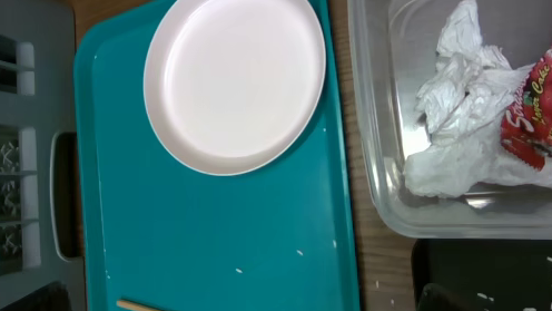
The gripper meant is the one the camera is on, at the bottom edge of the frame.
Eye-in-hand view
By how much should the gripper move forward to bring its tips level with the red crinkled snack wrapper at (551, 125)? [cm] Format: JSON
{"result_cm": 12.0}

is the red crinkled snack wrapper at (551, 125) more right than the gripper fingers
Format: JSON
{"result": true}

